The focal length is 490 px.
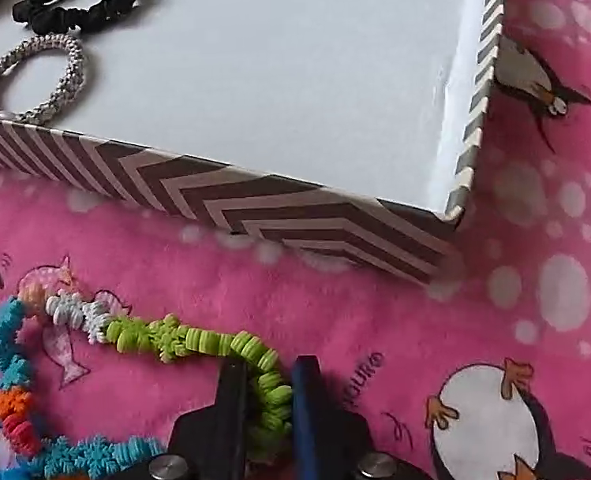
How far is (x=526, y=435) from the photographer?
111 mm

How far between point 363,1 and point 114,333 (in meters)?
0.167

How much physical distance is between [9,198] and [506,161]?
0.178 m

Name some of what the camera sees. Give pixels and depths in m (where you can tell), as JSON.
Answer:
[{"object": "striped tray", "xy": [254, 209], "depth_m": 0.122}, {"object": "multi-coloured bead necklace", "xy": [175, 339]}]

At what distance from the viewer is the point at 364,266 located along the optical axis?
137 millimetres

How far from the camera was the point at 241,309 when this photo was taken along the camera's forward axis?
5.27 inches

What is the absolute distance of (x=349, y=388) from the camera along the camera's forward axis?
12.1cm

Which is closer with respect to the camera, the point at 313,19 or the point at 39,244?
the point at 39,244

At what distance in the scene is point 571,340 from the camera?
0.122m

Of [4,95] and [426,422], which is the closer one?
[426,422]

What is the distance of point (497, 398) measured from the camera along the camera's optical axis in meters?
0.117

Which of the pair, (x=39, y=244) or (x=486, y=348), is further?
(x=39, y=244)

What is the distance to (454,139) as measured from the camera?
0.149m

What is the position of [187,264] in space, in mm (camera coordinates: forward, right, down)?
(142, -32, 7)

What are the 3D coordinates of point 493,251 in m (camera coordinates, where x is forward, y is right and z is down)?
(0.137, 0.059, 0.003)

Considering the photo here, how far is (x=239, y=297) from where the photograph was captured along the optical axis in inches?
5.34

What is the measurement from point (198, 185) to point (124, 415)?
0.066 meters
